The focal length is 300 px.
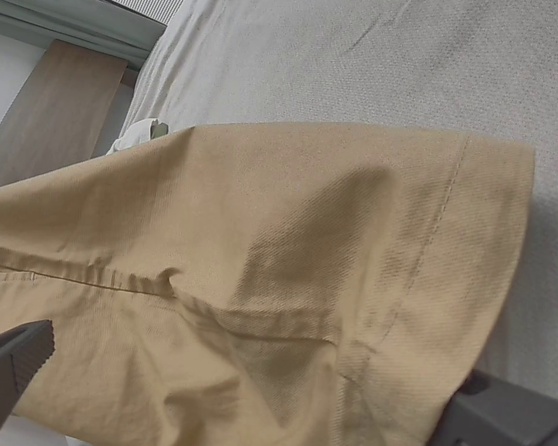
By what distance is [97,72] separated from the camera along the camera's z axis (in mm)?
1095

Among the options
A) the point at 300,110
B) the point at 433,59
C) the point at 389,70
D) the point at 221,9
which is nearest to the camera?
the point at 433,59

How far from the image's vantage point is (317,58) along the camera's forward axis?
20.7cm

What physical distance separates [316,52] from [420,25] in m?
0.089

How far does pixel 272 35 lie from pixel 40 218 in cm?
26.8

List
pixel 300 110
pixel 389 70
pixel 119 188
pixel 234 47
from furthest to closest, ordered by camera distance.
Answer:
pixel 234 47
pixel 300 110
pixel 119 188
pixel 389 70

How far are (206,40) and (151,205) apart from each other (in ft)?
1.357

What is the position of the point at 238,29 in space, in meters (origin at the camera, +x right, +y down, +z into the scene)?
(-0.042, -0.250, 0.346)

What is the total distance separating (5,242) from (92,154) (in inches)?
39.72

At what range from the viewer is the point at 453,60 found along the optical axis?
0.124 metres

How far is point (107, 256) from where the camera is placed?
7.11 inches

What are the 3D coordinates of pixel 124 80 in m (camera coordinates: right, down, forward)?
(-0.731, -0.695, 1.240)

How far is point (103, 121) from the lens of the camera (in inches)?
41.60

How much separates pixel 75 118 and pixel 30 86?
261 millimetres

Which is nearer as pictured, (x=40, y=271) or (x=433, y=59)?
(x=433, y=59)

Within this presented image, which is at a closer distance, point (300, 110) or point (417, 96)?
point (417, 96)

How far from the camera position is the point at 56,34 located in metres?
0.946

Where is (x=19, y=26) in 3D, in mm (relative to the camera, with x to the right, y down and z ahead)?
(-1136, -884, 847)

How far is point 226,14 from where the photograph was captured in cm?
40.4

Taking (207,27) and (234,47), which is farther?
(207,27)

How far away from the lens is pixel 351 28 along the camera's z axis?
181mm

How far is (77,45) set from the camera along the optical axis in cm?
106.2

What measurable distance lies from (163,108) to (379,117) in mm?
545
